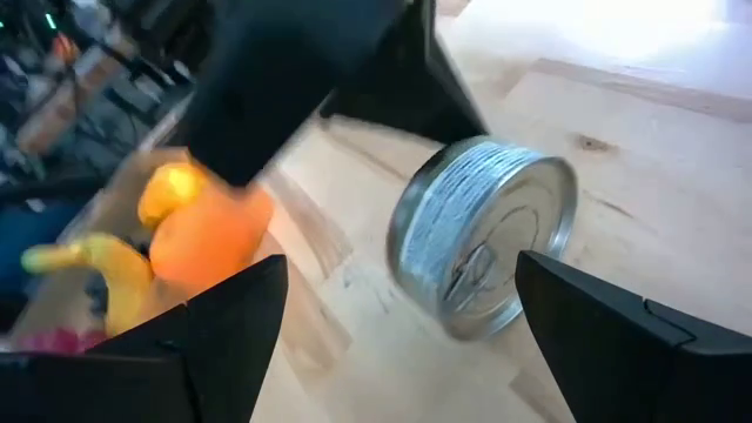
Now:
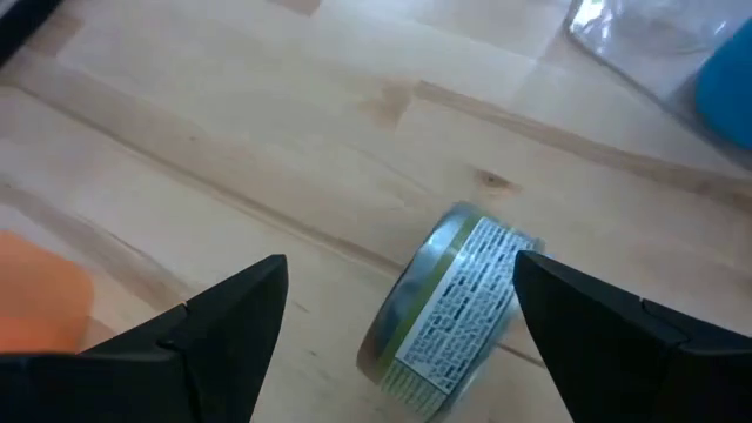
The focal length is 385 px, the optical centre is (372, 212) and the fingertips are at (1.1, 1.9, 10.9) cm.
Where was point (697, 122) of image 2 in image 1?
out of view
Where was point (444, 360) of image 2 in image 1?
[428, 259]
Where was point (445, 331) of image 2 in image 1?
[427, 234]
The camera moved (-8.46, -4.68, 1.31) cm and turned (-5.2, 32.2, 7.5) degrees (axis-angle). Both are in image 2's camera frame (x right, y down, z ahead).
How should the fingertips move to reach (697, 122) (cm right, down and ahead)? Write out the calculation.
Same point in image 1: out of view, so can't triangulate
Depth ≈ 21.7 cm
Right of the camera ≈ 18.6 cm
Down from the camera ≈ -5.1 cm
Offset = (right, down, depth) − fingertips = (18.6, -5.1, 21.7) − (1.1, 1.9, 10.9) = (17.5, -7.0, 10.8) cm
Between the fingers? no
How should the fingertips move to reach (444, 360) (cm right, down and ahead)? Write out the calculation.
Same point in image 1: (428, 259)
Lens distortion: small
Without the rotation = (428, 259) rotated by (5.2, -32.2, -7.5) degrees = (206, 232)
Disparity in x = 206 − 444 = -238 px
Pixels from centre = 206 − 372 = -166 px
Depth = (focal length × move right − pixels from centre × move ahead) ÷ disparity = (385 × (-8.46) − (-166) × 1.31) ÷ (-238) = (-3257.1 − (-217.46)) ÷ (-238) = -3039.64 ÷ (-238) = 12.8 cm
Right of the camera = (x − centre x) × depth ÷ focal length = (444 − 372) × 12.8 ÷ 385 = 2.4 cm
Down from the camera = (y − centre y) × depth ÷ focal length = (360 − 212) × 12.8 ÷ 385 = 4.9 cm
Offset = (right, down, depth) − fingertips = (2.4, 4.9, 12.8) − (1.1, 1.9, 10.9) = (1.3, 3.0, 1.9) cm
Between the fingers? no
